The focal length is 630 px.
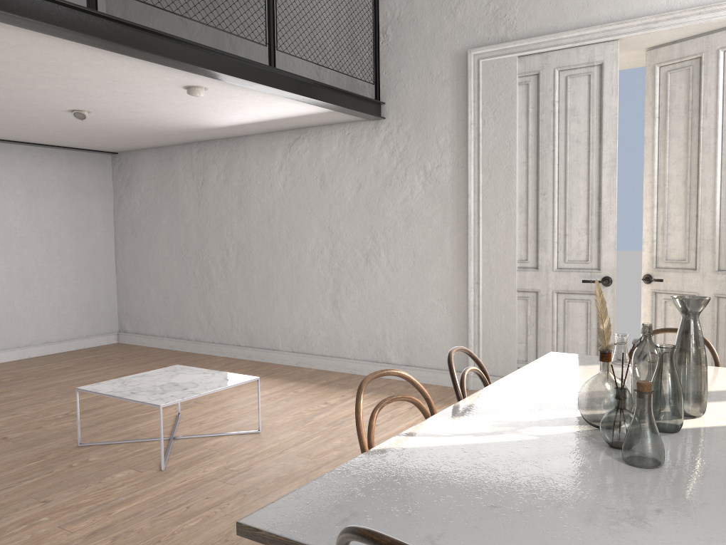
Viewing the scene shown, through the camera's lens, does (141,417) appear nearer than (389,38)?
Yes

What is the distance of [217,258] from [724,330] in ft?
16.7

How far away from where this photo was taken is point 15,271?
283 inches

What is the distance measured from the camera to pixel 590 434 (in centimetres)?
186

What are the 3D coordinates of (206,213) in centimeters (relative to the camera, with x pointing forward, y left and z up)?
(729, 181, 68)

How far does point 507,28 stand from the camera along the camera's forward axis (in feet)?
17.1

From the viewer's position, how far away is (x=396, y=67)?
581cm

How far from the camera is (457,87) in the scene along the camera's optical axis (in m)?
5.49

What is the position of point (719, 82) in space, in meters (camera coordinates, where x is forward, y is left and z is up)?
(4.58, -2.58, 1.37)

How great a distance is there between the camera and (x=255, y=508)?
10.5 feet

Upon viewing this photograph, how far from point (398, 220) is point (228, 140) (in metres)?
2.36

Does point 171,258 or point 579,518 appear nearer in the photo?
point 579,518

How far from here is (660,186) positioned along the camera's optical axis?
5010 millimetres

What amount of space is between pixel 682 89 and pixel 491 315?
7.52 feet

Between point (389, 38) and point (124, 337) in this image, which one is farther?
point (124, 337)

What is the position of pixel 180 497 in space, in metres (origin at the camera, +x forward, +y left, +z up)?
(3.34, 0.97, -1.19)

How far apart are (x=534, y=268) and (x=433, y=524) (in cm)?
419

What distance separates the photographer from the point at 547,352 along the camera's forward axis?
5.21m

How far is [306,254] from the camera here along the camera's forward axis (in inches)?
257

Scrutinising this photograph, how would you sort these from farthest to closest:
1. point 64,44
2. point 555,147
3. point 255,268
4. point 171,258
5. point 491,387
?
point 171,258 → point 255,268 → point 555,147 → point 64,44 → point 491,387

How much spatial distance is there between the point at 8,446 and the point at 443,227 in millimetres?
3744

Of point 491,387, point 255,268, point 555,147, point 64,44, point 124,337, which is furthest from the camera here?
point 124,337

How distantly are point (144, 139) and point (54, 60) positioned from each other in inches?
125
